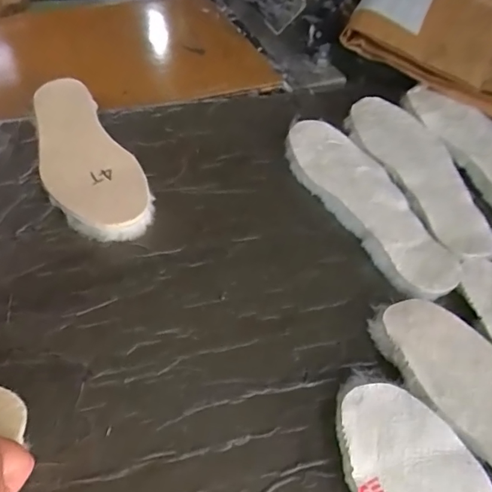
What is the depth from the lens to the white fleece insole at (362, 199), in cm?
48.4
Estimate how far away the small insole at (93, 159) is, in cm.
48.8
